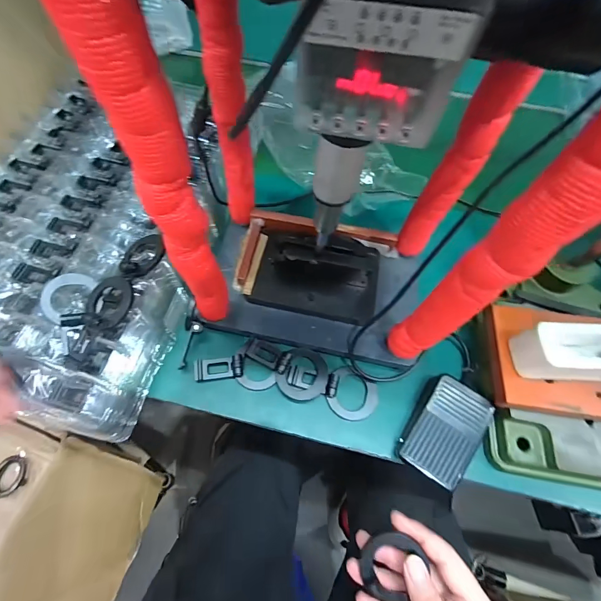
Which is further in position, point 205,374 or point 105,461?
point 105,461

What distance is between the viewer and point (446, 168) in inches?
12.48

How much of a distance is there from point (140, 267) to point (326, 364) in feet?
0.76

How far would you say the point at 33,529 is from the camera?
1.477 ft

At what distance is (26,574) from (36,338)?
0.33 meters

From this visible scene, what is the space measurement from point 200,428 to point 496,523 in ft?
2.90

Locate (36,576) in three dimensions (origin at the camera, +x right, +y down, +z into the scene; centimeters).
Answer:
(-34.1, 35.5, 44.4)

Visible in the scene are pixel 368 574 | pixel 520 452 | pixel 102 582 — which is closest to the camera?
pixel 368 574

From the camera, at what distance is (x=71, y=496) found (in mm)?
490

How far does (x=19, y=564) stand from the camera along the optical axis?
43.4 centimetres

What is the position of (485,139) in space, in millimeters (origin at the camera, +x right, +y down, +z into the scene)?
(146, -128, 277)

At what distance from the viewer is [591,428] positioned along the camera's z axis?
35.9 centimetres

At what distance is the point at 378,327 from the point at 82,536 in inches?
20.13

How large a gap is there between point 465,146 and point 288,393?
0.29 m

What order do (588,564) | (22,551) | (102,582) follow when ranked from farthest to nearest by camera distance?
(588,564) > (102,582) > (22,551)

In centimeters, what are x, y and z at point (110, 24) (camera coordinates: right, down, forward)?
(-6.9, -10.0, 11.6)

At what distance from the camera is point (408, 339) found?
34.3 centimetres

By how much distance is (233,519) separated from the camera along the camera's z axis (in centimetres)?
45.5

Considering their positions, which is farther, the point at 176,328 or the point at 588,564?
the point at 588,564

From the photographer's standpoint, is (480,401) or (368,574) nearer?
(368,574)

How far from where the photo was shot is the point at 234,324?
15.78 inches

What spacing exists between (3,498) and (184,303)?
45.3cm

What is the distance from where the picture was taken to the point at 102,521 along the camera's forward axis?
0.52 metres
